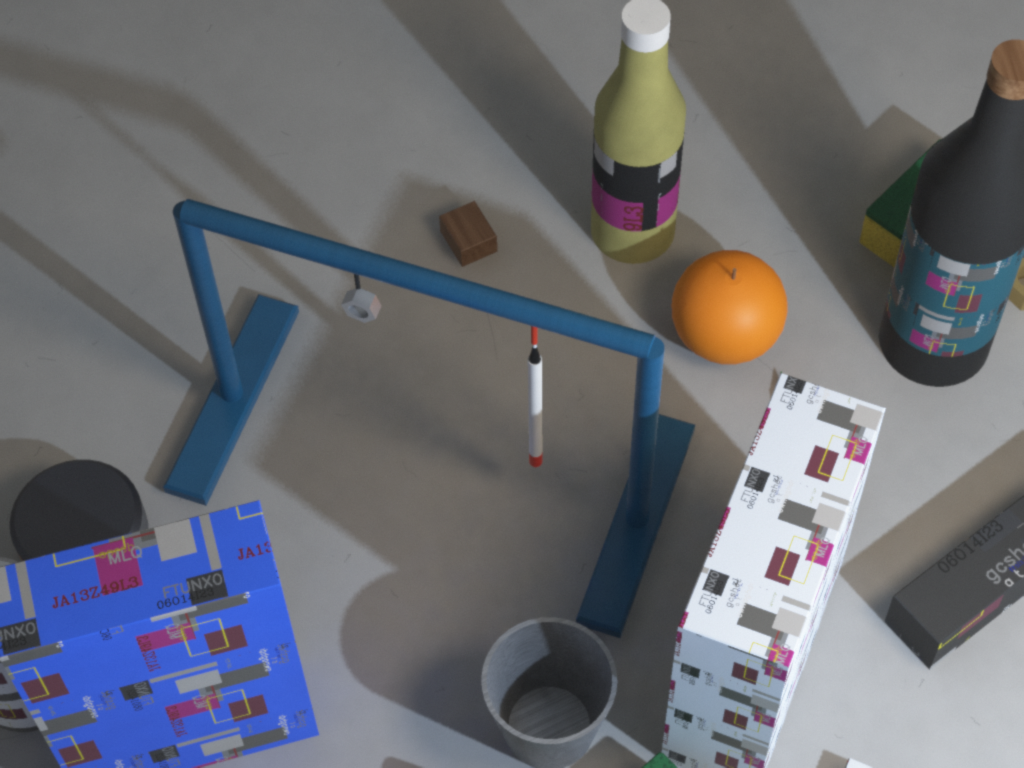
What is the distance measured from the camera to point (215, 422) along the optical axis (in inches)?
55.76

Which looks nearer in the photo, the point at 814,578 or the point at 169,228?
the point at 814,578

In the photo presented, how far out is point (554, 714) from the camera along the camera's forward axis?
1317 millimetres

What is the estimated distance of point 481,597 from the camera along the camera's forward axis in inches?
53.63

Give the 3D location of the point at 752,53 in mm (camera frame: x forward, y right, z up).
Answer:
(1584, 180, 247)

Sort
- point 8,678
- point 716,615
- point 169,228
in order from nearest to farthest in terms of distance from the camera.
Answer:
1. point 716,615
2. point 8,678
3. point 169,228

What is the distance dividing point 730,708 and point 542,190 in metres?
0.47

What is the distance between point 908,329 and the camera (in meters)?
1.40

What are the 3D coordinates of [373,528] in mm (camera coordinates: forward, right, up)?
(1388, -91, -95)

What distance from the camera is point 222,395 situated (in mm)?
1420

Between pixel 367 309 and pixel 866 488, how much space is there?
1.215ft

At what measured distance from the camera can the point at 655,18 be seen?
4.280ft

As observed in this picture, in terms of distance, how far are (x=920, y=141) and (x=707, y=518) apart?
1.144ft

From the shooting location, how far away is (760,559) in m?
1.15

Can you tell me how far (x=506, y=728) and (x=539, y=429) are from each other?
0.626ft

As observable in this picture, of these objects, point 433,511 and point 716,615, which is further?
point 433,511

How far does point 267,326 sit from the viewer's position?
1.45 meters
